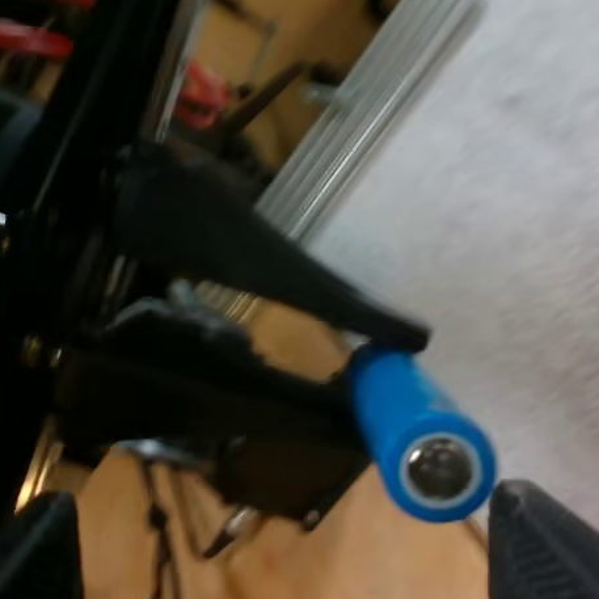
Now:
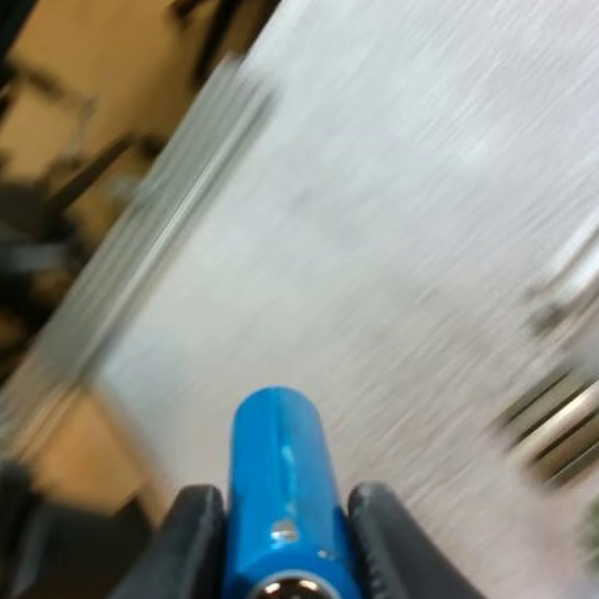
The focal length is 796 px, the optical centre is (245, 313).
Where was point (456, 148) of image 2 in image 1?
out of view
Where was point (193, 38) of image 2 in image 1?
out of view
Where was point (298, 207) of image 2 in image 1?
[507, 111]
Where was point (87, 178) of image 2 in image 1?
[256, 107]
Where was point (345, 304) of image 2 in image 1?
[555, 209]
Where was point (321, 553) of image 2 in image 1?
moved
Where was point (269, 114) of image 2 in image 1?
[479, 16]
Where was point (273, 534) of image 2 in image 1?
moved
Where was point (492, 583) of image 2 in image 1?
out of view
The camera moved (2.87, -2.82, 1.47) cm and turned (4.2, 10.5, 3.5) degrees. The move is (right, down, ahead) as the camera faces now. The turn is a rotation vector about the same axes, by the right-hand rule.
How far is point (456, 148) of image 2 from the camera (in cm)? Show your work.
Match in image 1: out of view, so can't triangulate
Depth ≈ 46.4 cm
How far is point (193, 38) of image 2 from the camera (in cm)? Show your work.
Match in image 1: out of view, so can't triangulate
Depth ≈ 218.9 cm
